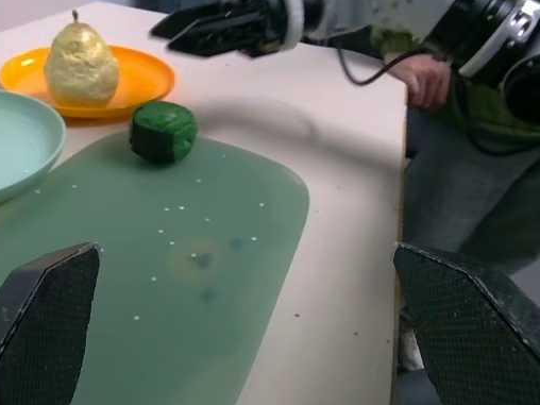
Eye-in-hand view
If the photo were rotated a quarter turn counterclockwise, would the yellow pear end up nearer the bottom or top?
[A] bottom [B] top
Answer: [A] bottom
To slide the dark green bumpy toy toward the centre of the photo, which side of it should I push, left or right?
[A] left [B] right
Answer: [A] left
